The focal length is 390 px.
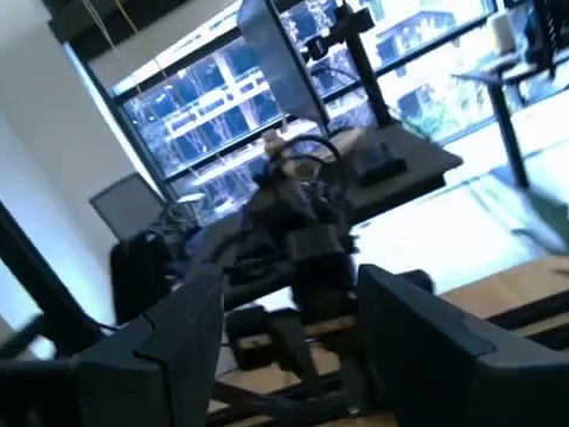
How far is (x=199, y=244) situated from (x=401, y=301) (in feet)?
4.255

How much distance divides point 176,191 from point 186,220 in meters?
1.161

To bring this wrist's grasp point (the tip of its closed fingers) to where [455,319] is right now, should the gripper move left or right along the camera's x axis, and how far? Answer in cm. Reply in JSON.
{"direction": "right", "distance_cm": 2.9}

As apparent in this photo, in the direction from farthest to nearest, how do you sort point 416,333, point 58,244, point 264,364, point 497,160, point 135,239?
1. point 58,244
2. point 497,160
3. point 135,239
4. point 264,364
5. point 416,333

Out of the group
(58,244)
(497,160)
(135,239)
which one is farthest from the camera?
(58,244)

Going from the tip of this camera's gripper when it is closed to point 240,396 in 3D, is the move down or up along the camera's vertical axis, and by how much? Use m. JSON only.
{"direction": "down", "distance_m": 0.254}

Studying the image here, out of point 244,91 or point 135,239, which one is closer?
point 135,239

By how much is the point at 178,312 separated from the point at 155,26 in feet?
11.845

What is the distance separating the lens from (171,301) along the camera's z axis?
0.079 m

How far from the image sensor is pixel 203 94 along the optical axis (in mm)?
3374

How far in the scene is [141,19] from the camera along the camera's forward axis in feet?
10.209

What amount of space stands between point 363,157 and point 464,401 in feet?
3.208

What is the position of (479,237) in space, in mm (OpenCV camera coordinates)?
(1068, 133, 2177)

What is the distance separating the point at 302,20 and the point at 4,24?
91.96 inches

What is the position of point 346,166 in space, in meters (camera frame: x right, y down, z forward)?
(0.163, -0.124, 1.033)

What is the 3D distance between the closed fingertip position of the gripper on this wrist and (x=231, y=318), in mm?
247

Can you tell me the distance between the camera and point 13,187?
279.6cm

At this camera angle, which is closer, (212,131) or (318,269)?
(318,269)

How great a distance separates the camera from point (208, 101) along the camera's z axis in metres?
3.395

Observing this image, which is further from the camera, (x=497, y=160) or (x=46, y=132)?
(x=46, y=132)

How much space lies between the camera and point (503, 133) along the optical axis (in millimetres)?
2301

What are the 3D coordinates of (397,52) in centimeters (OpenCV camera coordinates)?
(93.6, -133.8, 325.1)

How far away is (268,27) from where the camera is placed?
35.04 inches

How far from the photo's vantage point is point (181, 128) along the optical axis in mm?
3474

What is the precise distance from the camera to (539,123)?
3.037 metres

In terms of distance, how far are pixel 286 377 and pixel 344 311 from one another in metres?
0.401

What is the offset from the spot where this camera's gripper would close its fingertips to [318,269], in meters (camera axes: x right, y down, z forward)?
(0.026, 0.032, 0.240)
